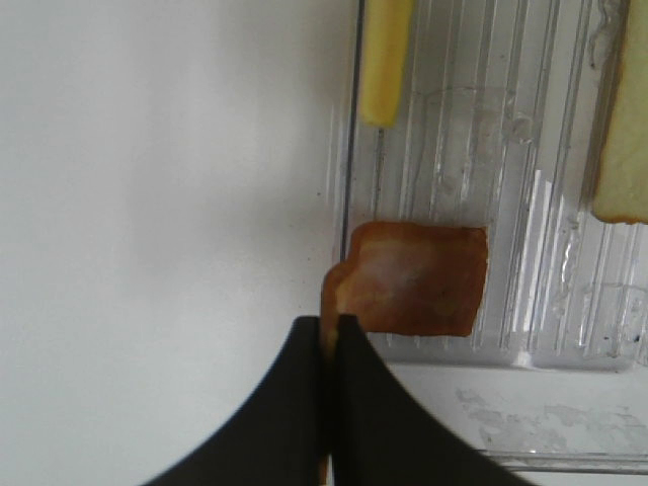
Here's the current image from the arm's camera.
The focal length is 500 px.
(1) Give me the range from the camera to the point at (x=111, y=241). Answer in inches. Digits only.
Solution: 7.2
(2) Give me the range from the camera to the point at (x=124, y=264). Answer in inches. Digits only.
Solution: 7.3
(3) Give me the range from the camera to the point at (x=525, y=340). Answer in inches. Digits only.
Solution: 7.8
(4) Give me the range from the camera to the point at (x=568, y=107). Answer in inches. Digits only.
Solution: 7.1
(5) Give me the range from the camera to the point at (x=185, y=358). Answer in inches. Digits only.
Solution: 7.6
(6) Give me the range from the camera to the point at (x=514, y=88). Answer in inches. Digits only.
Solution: 7.0
